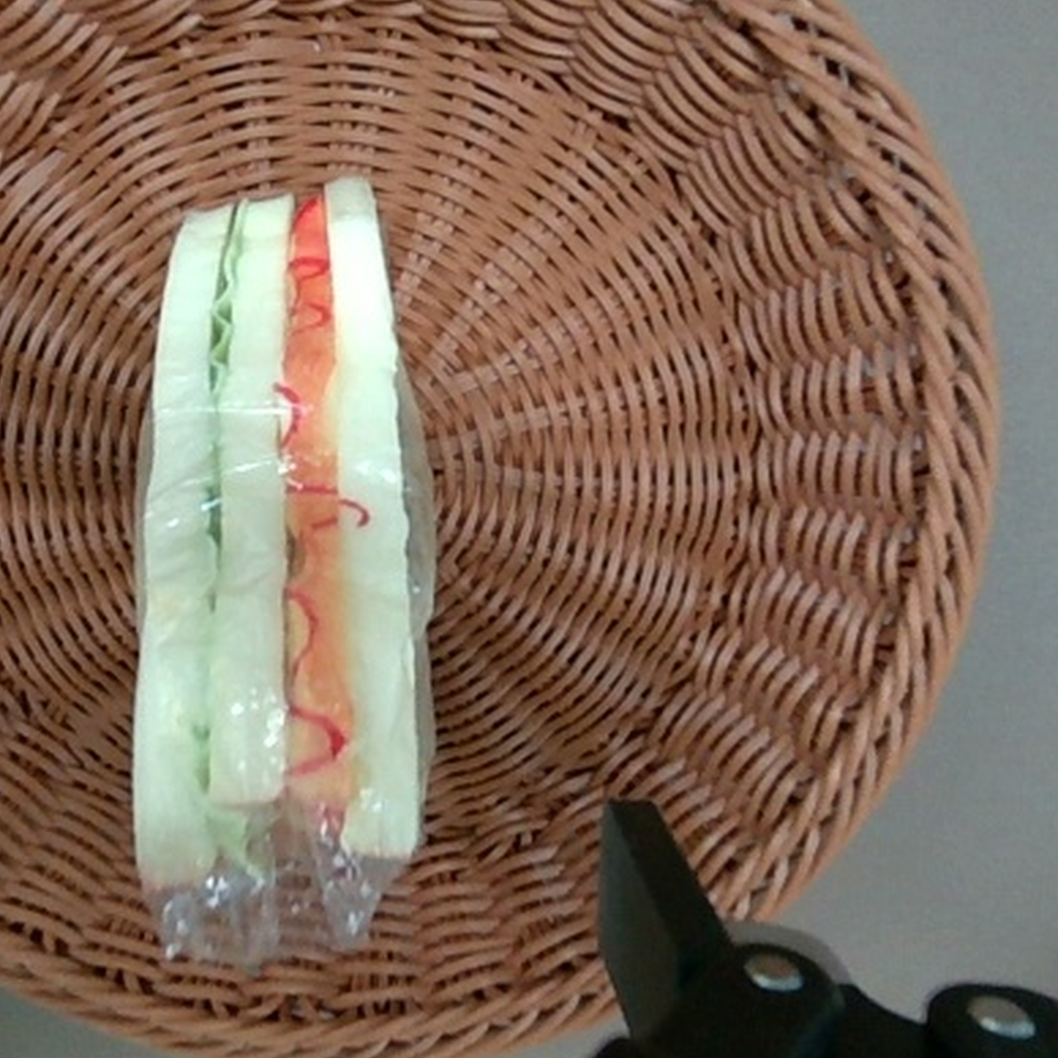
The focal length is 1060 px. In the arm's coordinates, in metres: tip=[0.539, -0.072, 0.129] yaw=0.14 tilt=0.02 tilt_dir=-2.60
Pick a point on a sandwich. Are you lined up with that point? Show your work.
Sandwich: pixel (279, 598)
Spot straight below the gripper: (300, 794)
Offset right in the picture ~ -0.004 m
Offset up in the picture ~ 0.027 m
Picture right, in the arm's axes = (cos(yaw), sin(yaw)) = (cos(0.14), sin(0.14)) = (0.990, 0.140)
Picture up, in the arm's axes = (-sin(yaw), cos(yaw)) = (-0.140, 0.990)
Move = offset right * picture right + offset up * picture up = -0.004 * (0.990, 0.140) + 0.027 * (-0.140, 0.990) = (-0.008, 0.026) m
Target = tip + move = (0.539, -0.072) + (-0.008, 0.026) = (0.531, -0.046) m
Distance to move = sqrt((-0.008)**2 + 0.026**2) = 0.027 m
Lined up (within 0.02 m)? 0.027 >= 0.02, so no
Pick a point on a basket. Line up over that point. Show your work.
Basket: pixel (723, 301)
Spot straight below the gripper: (300, 794)
Offset right in the picture ~ 0.100 m
Offset up in the picture ~ 0.076 m
Picture right, in the arm's axes = (cos(yaw), sin(yaw)) = (cos(0.14), sin(0.14)) = (0.990, 0.140)
Picture up, in the arm's axes = (-sin(yaw), cos(yaw)) = (-0.140, 0.990)
Move = offset right * picture right + offset up * picture up = 0.100 * (0.990, 0.140) + 0.076 * (-0.140, 0.990) = (0.088, 0.089) m
Target = tip + move = (0.539, -0.072) + (0.088, 0.089) = (0.627, 0.017) m
Distance to move = sqrt(0.088**2 + 0.089**2) = 0.125 m
Already lined up (within 0.02 m)? 0.125 >= 0.02, so no
